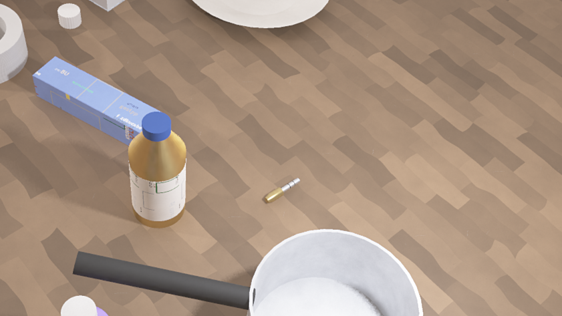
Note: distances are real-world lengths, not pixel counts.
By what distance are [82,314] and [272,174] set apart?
1.131 feet

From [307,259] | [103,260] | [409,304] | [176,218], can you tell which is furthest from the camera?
[176,218]

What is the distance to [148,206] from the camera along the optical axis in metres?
0.813

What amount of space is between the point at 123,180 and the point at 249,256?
0.183 m

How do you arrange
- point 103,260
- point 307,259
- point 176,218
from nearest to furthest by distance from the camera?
point 103,260 < point 307,259 < point 176,218

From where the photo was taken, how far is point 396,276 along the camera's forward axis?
75.2cm

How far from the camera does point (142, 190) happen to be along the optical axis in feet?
2.601

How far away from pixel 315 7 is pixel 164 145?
0.440 m

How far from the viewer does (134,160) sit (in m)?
0.766

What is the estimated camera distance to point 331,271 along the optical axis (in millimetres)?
813

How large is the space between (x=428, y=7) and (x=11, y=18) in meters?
0.627

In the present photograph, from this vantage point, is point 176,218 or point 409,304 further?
point 176,218

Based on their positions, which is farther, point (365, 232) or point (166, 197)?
point (365, 232)

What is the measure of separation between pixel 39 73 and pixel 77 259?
0.346 meters

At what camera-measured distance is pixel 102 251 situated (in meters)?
0.818

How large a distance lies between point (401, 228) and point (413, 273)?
0.207 feet

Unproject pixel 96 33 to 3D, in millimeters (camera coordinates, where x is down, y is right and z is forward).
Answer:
(-177, -263, 1037)

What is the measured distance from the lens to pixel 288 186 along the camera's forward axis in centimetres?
89.4

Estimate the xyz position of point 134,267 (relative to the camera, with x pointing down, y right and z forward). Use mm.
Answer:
(103, -137, 680)

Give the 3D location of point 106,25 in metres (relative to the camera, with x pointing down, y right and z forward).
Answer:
(-0.192, -0.252, 1.050)

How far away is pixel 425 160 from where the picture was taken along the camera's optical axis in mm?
958

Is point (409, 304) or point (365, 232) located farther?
point (365, 232)

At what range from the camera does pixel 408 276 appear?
0.732m
